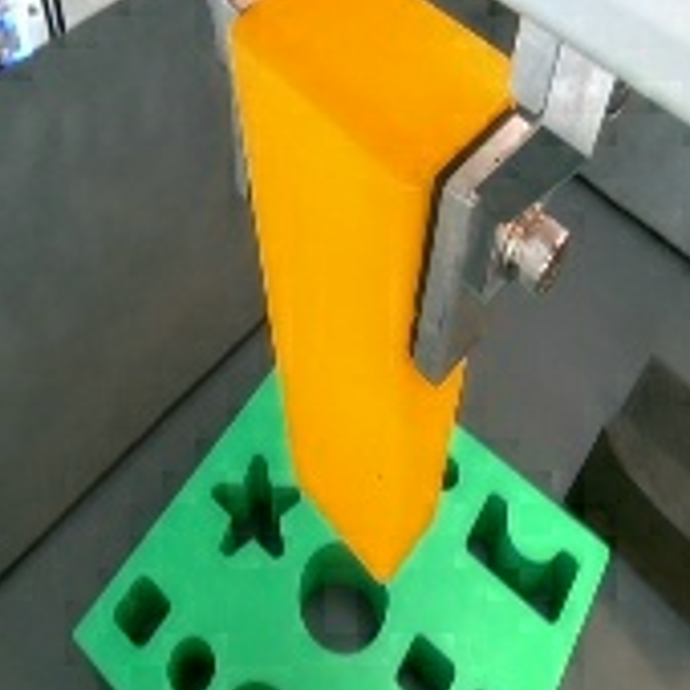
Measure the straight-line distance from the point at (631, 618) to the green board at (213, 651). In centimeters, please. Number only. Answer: 27.7
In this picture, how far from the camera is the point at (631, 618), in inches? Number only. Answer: 16.9
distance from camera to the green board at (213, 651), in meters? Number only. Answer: 0.354
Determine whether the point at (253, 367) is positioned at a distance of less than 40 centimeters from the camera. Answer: no
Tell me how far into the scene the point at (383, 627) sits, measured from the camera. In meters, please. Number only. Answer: 0.365
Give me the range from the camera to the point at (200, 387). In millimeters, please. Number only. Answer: 495
